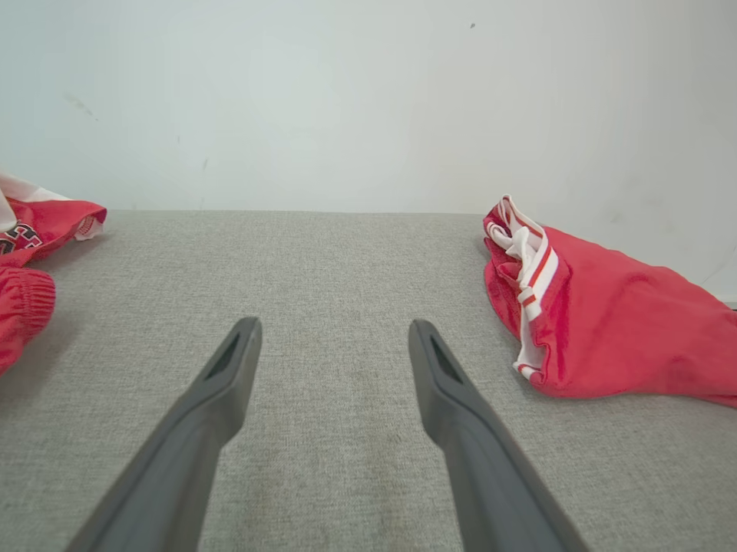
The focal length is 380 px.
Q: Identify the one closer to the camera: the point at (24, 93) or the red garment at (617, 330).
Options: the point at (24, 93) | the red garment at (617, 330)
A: the red garment at (617, 330)
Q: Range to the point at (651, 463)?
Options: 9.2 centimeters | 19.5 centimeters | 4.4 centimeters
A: 19.5 centimeters
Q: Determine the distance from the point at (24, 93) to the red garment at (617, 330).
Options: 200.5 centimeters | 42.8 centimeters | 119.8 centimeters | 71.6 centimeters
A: 71.6 centimeters
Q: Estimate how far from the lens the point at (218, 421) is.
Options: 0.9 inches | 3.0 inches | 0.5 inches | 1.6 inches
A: 3.0 inches
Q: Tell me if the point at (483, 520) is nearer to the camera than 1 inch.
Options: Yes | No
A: No
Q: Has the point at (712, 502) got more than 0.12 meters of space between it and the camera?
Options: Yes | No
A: Yes
